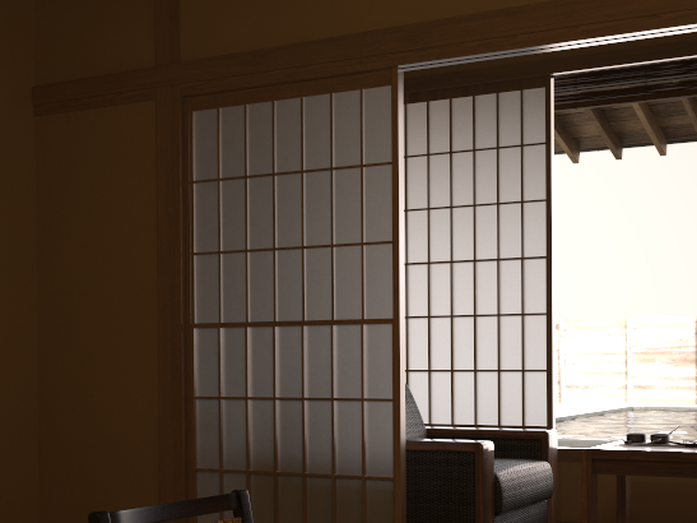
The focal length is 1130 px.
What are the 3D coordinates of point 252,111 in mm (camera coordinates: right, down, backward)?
(-694, -1086, -8481)

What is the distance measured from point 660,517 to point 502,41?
2531 mm

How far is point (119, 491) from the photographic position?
4.79 meters

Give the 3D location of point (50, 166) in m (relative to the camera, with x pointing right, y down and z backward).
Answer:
(-1.30, -0.41, -5.10)

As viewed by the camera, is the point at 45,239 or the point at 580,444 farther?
the point at 580,444

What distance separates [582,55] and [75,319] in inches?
108

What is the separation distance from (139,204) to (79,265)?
41cm

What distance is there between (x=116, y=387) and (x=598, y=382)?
7.79 m

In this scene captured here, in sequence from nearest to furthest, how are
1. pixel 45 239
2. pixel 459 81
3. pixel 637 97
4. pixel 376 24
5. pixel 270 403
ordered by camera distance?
pixel 376 24 → pixel 45 239 → pixel 637 97 → pixel 459 81 → pixel 270 403

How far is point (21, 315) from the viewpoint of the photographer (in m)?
5.01

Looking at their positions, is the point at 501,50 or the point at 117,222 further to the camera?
the point at 117,222

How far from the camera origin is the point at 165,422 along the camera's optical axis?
15.4 feet

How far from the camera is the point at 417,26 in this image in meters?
4.21

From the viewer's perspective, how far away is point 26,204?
508 centimetres

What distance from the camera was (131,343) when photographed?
4804 millimetres

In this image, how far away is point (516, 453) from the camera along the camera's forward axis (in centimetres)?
506

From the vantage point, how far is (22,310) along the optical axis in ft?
16.4

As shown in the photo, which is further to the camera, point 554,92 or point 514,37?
point 554,92

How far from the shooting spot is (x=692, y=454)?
13.6ft

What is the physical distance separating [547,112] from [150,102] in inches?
79.9

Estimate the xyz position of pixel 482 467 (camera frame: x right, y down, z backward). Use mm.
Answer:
(522, 802, -4341)

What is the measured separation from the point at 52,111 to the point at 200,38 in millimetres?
825

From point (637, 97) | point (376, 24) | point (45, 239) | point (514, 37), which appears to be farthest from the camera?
point (637, 97)
